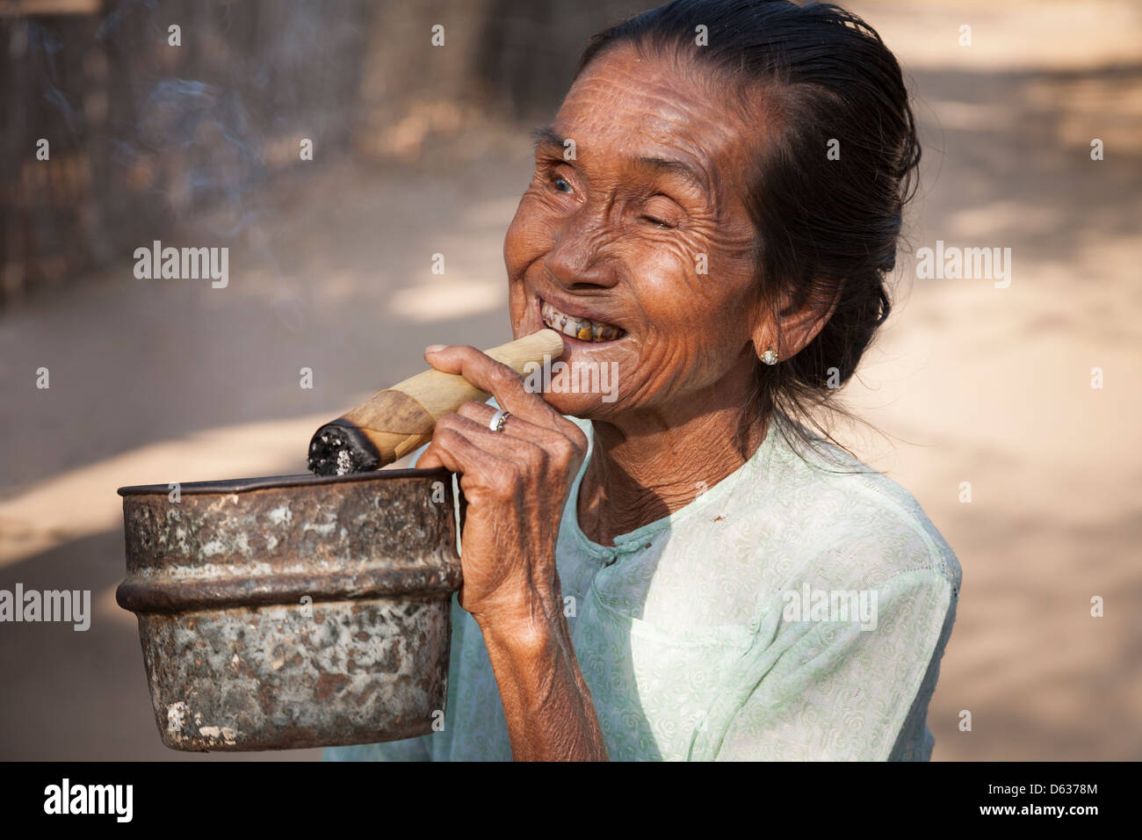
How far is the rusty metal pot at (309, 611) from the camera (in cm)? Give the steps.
Edge pixels: (116, 587), (459, 587)
Actual size ≈ 14.5 cm
Size in pixels = 459 − 116 = 343 px
Focal length ≈ 3520 px
Distance = focal length × actual size / size in pixels = 3520 × 14.5 / 343 = 148.8 cm
